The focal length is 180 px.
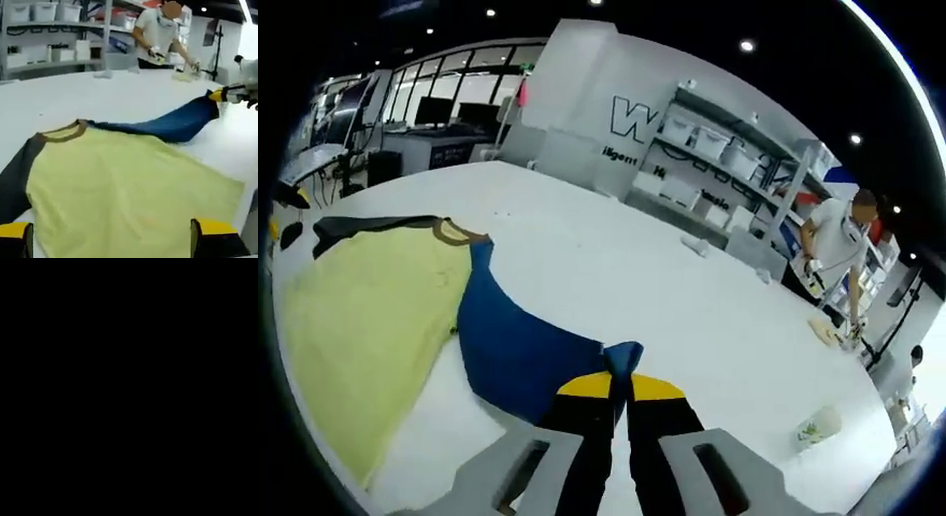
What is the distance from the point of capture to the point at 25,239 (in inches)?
2.78

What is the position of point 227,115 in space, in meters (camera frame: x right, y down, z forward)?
(0.475, -0.070, 0.774)

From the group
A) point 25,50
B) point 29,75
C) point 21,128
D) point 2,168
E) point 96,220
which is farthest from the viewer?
point 29,75

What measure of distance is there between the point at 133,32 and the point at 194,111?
5.045 ft

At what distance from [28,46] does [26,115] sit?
2.363 m

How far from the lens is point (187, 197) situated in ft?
0.947

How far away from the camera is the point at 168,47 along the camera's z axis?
1800 mm

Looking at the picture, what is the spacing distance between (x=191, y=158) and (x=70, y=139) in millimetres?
284

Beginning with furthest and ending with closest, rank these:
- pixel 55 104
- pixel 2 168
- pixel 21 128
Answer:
pixel 55 104
pixel 21 128
pixel 2 168

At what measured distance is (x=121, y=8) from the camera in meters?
3.053

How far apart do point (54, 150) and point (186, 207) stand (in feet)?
0.932

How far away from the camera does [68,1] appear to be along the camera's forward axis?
2341 millimetres

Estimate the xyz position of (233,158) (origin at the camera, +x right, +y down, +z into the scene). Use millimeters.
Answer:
(286, 76, 427)

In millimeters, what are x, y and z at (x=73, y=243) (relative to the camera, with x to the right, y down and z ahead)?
(-67, 144, 188)

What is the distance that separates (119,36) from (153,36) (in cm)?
205.3

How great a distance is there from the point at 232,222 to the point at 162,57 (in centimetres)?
170.7

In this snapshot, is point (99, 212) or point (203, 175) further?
point (203, 175)

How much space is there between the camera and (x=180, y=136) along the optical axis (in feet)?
1.519

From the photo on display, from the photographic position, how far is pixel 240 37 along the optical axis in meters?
4.215

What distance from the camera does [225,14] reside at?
164.89 inches

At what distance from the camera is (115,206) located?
0.255 metres

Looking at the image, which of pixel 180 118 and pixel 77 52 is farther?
pixel 77 52
